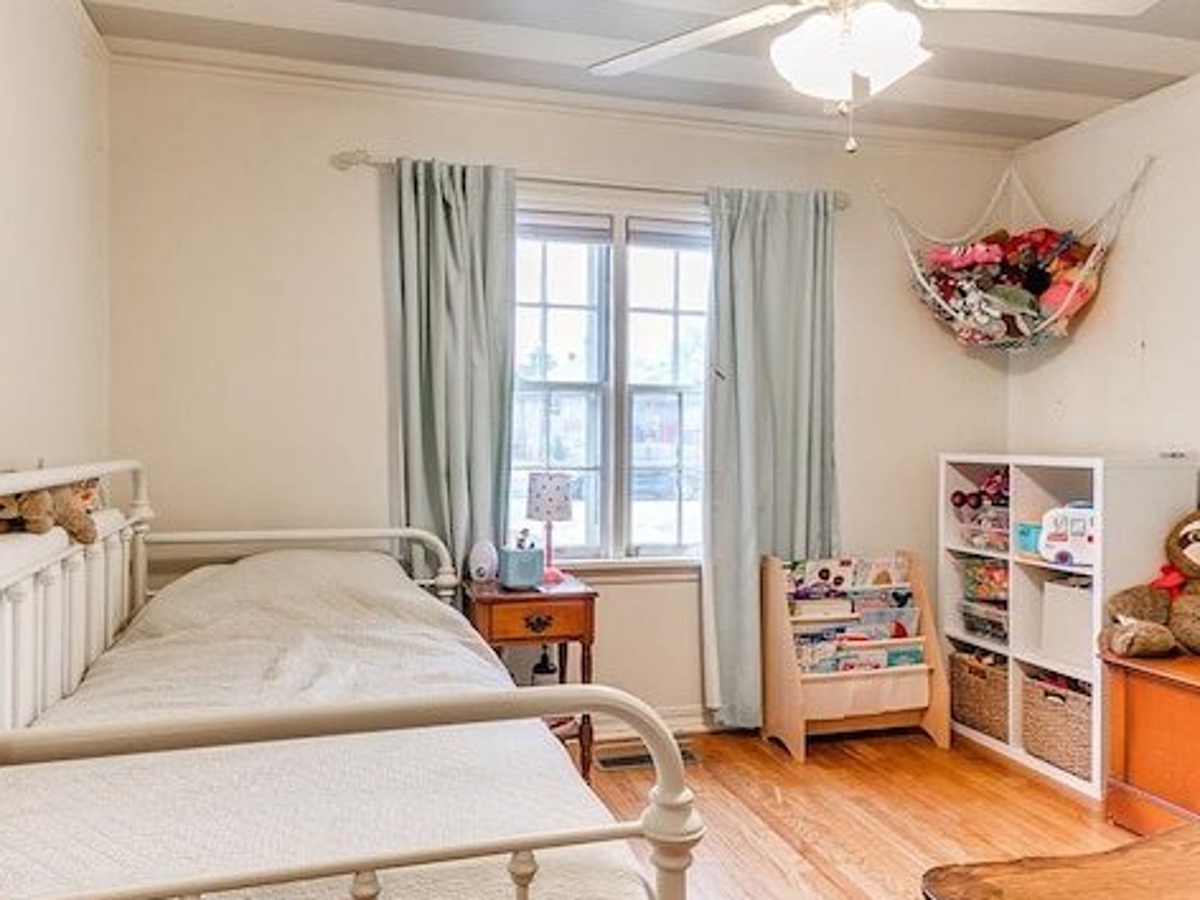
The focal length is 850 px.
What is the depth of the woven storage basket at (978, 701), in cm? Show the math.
Edges: (988, 652), (990, 737)
Real size: about 32.8 cm
Apparent size = sqrt((990 - 988)^2 + (737 - 652)^2) = 85 px
Depth = focal length * real size / apparent size = 850 * 32.8 / 85 = 328.0 cm
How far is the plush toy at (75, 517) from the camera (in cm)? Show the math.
Edges: (80, 482), (80, 544)
Real size: about 12.8 cm
Apparent size = 544 - 482 = 62 px
Depth = focal length * real size / apparent size = 850 * 12.8 / 62 = 175.5 cm
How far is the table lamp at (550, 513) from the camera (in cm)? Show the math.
Edges: (549, 471), (549, 584)
Real size: about 38.7 cm
Apparent size = 584 - 471 = 113 px
Depth = focal length * real size / apparent size = 850 * 38.7 / 113 = 291.1 cm
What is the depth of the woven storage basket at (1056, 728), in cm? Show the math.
Edges: (1026, 676), (1091, 781)
Real size: about 42.5 cm
Apparent size = sqrt((1091 - 1026)^2 + (781 - 676)^2) = 123 px
Depth = focal length * real size / apparent size = 850 * 42.5 / 123 = 293.7 cm
